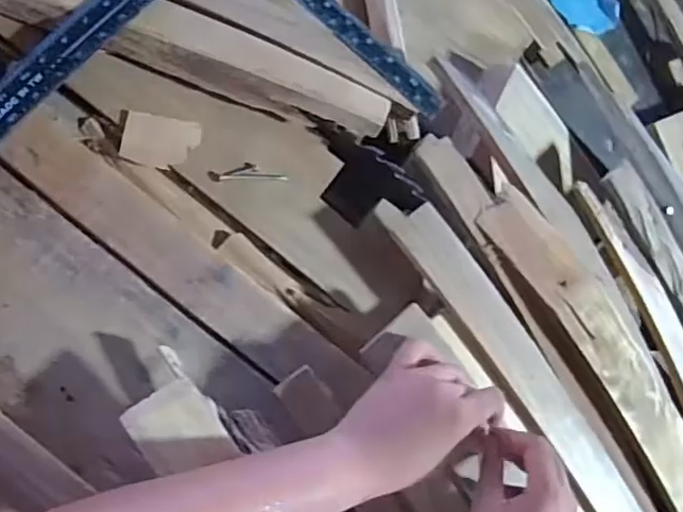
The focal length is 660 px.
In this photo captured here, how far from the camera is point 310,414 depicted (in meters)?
0.497

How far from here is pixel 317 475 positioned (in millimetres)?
418

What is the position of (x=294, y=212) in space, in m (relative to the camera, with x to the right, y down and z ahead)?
(-0.040, -0.038, 0.561)

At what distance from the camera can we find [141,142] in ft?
1.756

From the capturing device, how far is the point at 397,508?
1.643 feet

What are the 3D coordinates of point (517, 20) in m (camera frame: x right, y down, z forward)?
(0.217, -0.275, 0.725)

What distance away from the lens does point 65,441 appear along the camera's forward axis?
0.471 m

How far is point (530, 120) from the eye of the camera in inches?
26.42

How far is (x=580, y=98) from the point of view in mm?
799

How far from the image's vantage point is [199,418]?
44.3 cm

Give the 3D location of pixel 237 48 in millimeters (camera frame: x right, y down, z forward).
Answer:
(-85, -181, 544)

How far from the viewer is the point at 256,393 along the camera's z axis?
20.52 inches
